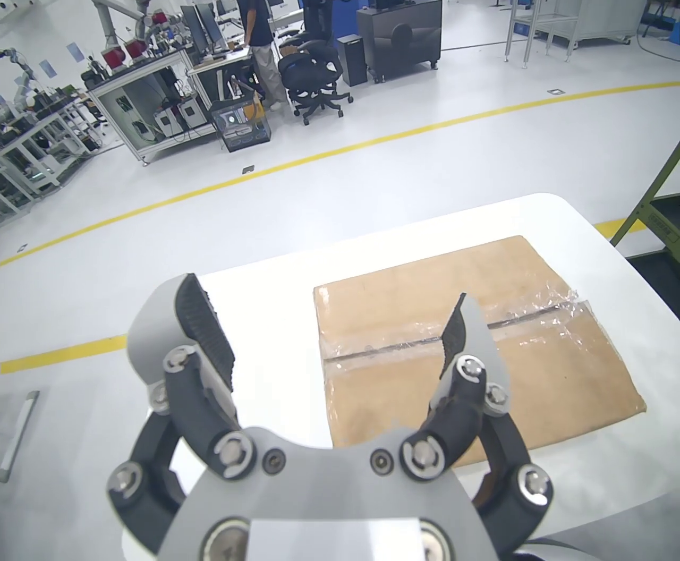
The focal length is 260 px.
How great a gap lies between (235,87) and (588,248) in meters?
3.211

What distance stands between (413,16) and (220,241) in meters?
3.109

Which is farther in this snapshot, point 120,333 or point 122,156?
point 122,156

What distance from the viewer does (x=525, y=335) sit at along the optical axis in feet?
0.898

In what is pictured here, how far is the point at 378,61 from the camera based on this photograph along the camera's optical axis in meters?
2.763

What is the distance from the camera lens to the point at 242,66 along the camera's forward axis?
8.432 ft

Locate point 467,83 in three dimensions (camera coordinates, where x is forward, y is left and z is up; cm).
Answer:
(250.0, -140.7, 207.0)

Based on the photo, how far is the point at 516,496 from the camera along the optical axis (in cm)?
6.0

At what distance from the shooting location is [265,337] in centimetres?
53.7

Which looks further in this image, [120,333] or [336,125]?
[336,125]

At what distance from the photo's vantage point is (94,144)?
387.5 centimetres

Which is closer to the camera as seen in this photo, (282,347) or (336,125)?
(282,347)

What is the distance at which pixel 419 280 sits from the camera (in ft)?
1.135

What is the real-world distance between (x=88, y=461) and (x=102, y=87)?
10.988 ft

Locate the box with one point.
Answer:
[560, 379]

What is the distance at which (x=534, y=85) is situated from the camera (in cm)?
223.5

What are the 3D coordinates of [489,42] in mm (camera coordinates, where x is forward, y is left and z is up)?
(3152, -2146, 3267)

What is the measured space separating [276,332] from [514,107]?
280.2 centimetres
